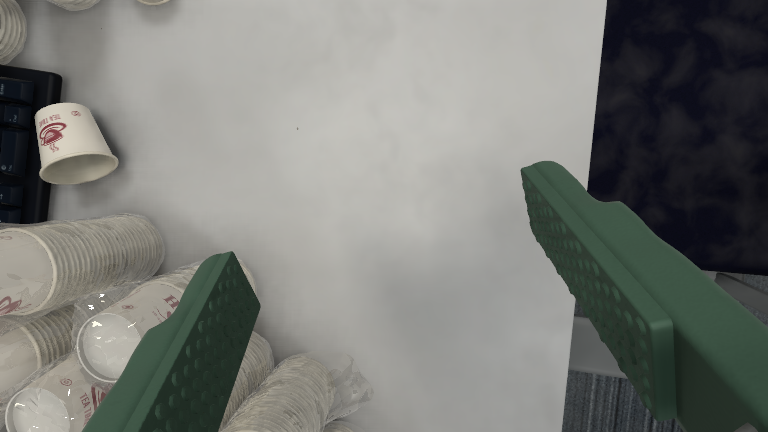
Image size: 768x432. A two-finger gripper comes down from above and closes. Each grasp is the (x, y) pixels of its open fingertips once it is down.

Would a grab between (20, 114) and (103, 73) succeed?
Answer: No

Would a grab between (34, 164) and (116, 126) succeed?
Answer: Yes

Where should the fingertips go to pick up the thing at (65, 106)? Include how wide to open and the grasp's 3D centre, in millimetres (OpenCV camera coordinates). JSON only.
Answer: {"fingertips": [[30, 169], [115, 118]], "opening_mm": 82, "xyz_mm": [-239, -55, 364]}

